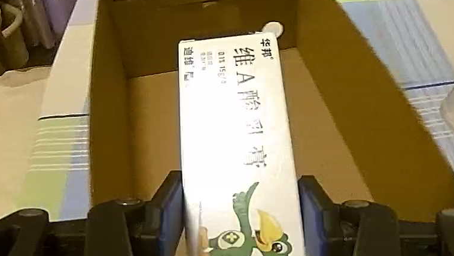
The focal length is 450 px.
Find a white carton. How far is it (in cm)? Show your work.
Position in the image: (244, 223)
Edge pixels: (182, 177), (294, 167)
Apparent size = √((294 - 182)² + (177 - 167)²) = 112 px
True size ≈ 3.7 cm
Distance = focal length × true size / apparent size = 450 × 3.7 / 112 = 14.9 cm
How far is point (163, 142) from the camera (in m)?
0.444
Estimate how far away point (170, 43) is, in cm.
49.8
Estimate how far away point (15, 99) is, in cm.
90.0
